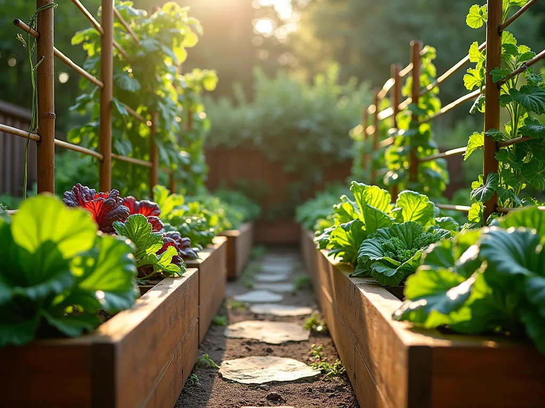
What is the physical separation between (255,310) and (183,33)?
7.42 feet

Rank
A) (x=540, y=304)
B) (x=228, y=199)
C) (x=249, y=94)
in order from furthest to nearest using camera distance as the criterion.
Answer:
(x=249, y=94) > (x=228, y=199) > (x=540, y=304)

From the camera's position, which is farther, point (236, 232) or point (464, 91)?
point (464, 91)

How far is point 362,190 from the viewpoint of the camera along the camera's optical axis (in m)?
2.34

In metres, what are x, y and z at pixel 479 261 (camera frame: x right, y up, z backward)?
(0.56, -0.16, -1.24)

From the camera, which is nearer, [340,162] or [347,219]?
[347,219]

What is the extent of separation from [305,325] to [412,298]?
1.99 meters

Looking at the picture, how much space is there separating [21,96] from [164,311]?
7.41 metres

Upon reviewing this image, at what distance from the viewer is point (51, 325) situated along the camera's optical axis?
3.98 ft

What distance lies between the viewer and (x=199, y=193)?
646 centimetres

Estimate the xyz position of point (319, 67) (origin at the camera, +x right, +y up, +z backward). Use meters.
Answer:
(2.06, 6.04, -20.39)

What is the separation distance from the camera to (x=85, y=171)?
4.39 metres

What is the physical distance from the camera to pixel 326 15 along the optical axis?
18.1 m

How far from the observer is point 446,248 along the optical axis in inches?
54.5

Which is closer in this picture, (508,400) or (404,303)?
(508,400)

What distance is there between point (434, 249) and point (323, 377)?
1123mm

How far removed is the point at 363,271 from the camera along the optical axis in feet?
6.89

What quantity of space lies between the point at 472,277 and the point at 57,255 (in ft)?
3.54

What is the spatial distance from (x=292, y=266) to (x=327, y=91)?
4.43m

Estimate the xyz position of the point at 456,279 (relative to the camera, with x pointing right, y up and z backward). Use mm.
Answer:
(508, -210, -1272)

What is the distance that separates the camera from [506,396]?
1.12m

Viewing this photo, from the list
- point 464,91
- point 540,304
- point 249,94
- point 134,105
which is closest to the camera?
point 540,304

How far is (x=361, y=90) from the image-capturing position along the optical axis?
10.1 meters
